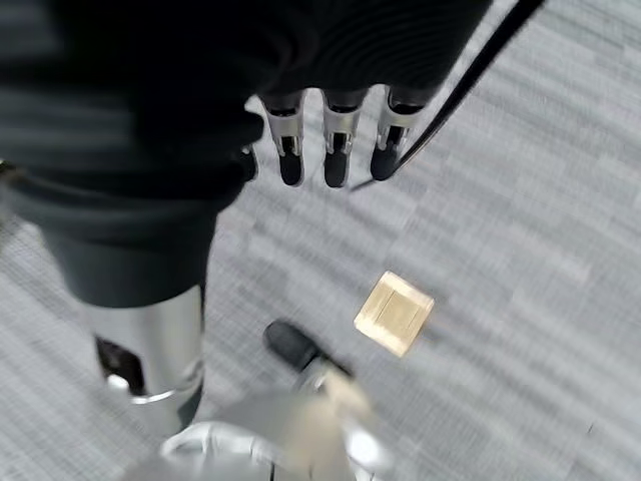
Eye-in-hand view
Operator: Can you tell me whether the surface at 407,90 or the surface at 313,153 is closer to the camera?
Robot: surface at 407,90
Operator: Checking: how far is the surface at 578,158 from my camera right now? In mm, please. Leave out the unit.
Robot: 624
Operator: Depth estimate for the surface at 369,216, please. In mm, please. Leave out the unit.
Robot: 625
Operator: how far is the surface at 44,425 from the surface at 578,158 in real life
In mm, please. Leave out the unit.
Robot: 1153
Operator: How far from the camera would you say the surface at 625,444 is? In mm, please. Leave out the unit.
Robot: 538
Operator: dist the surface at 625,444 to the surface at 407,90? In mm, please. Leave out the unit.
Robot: 790
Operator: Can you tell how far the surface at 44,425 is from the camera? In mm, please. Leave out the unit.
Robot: 596
